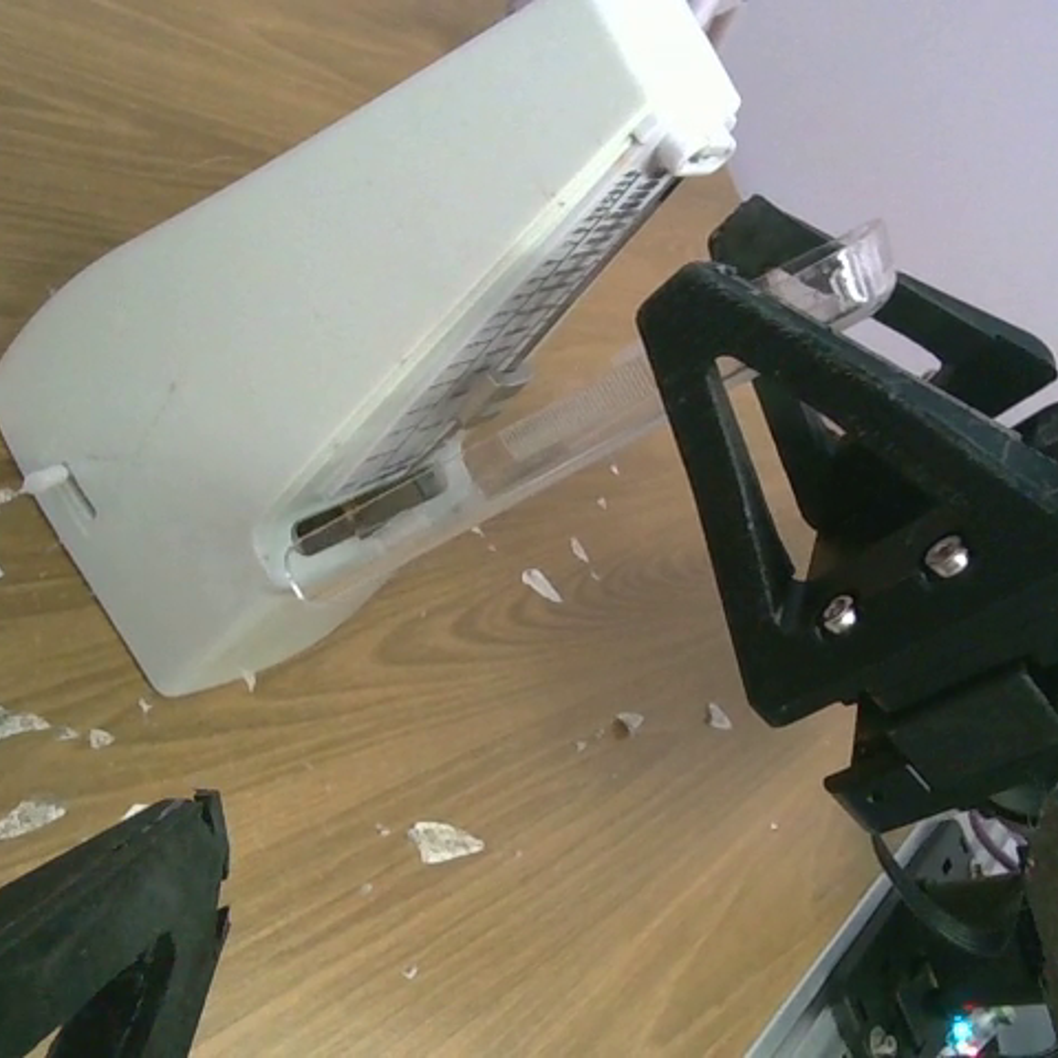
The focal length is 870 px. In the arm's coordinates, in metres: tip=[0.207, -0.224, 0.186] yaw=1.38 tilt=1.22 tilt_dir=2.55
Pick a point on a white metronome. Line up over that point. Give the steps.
White metronome: pixel (254, 386)
Where the gripper would land: (61, 995)
Error right in the image ≈ -0.026 m (measured in the arm's xy plane; from this camera angle, the point appears right of the landing spot)
Error up in the image ≈ 0.109 m
Image right, in the arm's axes = (cos(yaw), sin(yaw)) = (cos(1.38), sin(1.38)) = (0.190, 0.982)
Image up, in the arm's axes = (-sin(yaw), cos(yaw)) = (-0.982, 0.190)
Move = error right * image right + error up * image up = -0.026 * (0.190, 0.982) + 0.109 * (-0.982, 0.190) = (-0.112, -0.005) m
New position = tip + move = (0.207, -0.224) + (-0.112, -0.005) = (0.095, -0.229) m
Distance to move = sqrt((-0.112)^2 + (-0.005)^2) = 0.112 m
Lined up before the move (within 0.02 m)? 0.112 >= 0.02, so no
